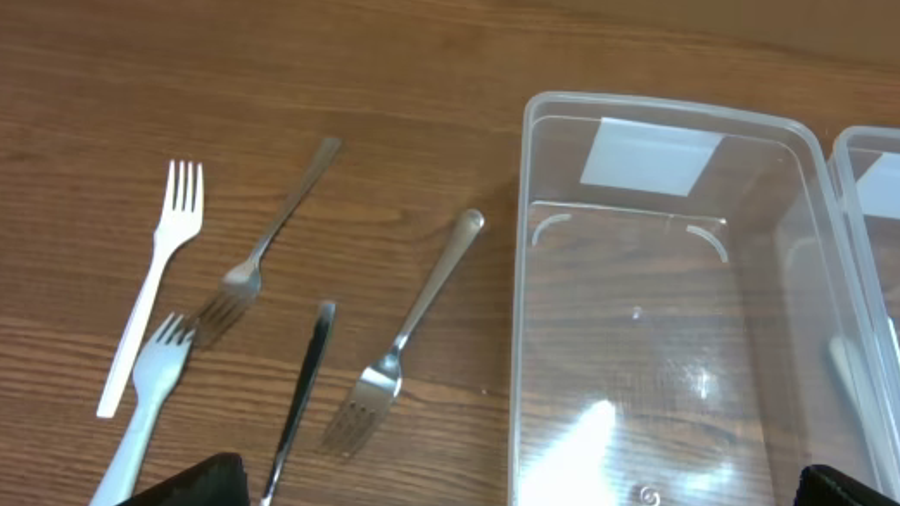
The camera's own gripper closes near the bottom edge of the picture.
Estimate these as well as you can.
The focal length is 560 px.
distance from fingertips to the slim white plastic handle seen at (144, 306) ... 34.5 cm
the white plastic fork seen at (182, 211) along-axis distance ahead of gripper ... 29.1 cm
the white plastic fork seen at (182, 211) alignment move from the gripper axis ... 23.3 cm left and 5.0 cm down
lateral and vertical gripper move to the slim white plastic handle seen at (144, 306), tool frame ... 23.6 cm left and 9.3 cm down
